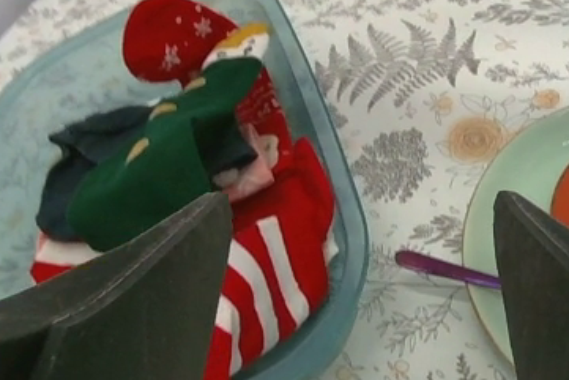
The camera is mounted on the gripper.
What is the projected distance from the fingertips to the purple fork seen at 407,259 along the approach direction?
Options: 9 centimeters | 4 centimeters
9 centimeters
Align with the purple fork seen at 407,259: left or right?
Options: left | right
right
